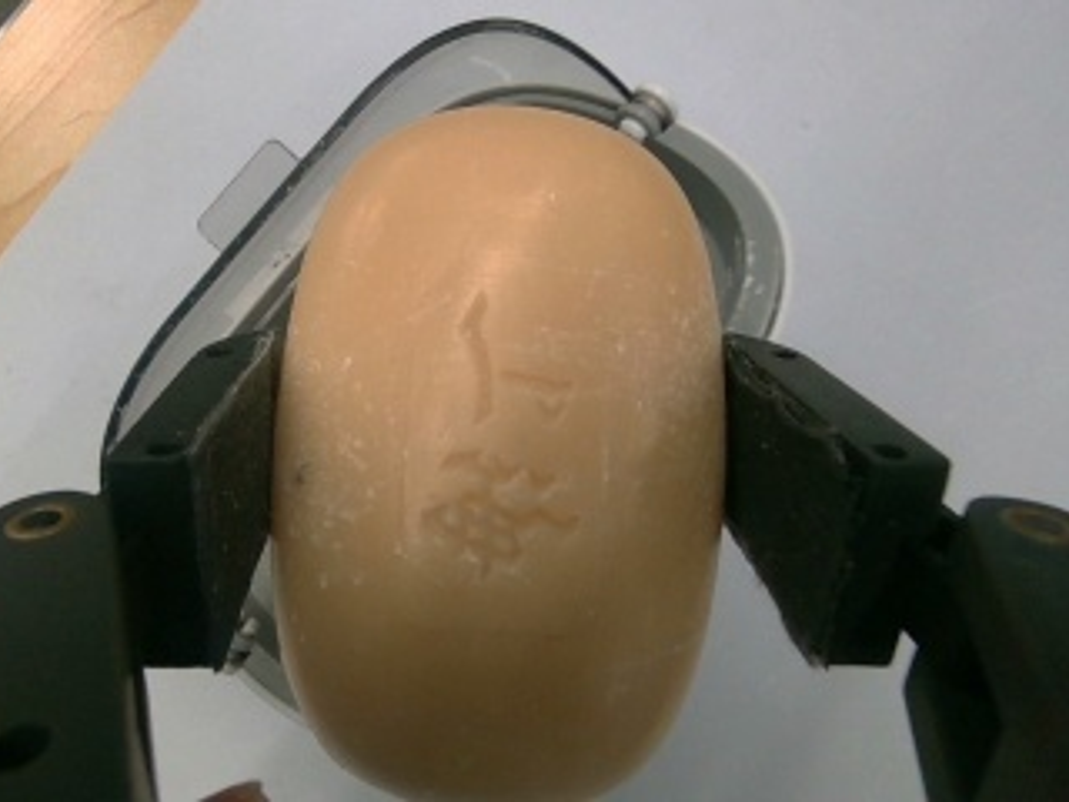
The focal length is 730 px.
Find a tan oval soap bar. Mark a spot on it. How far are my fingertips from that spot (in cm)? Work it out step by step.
Where the fingertips would meet: at (480, 370), depth: about 10.8 cm
Tan oval soap bar: at (499, 419), depth: about 8.2 cm
Ahead = object depth - fingertip depth = 8.2 - 10.8 = -2.6 cm
Right of the fingertips: about 0.1 cm
Down from the fingertips: about 0.7 cm
Straight-line distance = sqrt(ahead^2 + right^2 + down^2) = sqrt((-2.6)^2 + 0.1^2 + 0.7^2) = 2.7 cm
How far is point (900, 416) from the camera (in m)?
0.172
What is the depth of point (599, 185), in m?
0.093
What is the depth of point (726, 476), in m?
0.098
